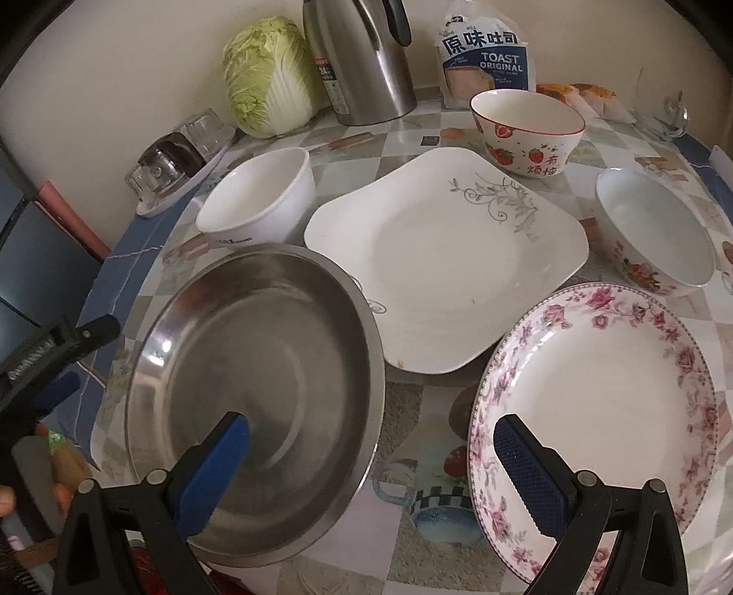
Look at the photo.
Given point (369,370) and point (410,262), return the one farther from the camera. Point (410,262).
Estimate how far from the lens point (552,301) is. A rough figure will do. 143 mm.
Not the pixel distance, the real one: how far is point (552,301) from point (479,106)? A rough figure will do. 213 mm.
how far away is point (238,422) from the camera in this shot
A rough figure will do. 89 mm.
Estimate depth: point (479,106). A rough figure will do. 232 mm.
